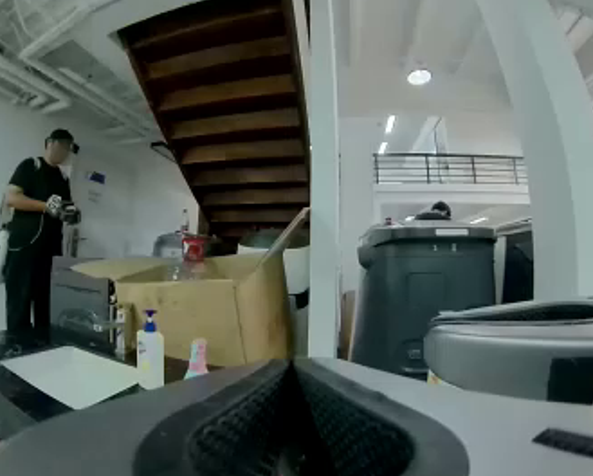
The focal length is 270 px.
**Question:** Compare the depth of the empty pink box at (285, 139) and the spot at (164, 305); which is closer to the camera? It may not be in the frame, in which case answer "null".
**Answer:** null

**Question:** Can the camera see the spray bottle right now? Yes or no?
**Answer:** yes

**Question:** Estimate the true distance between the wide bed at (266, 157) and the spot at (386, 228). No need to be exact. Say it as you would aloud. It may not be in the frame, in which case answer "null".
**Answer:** null

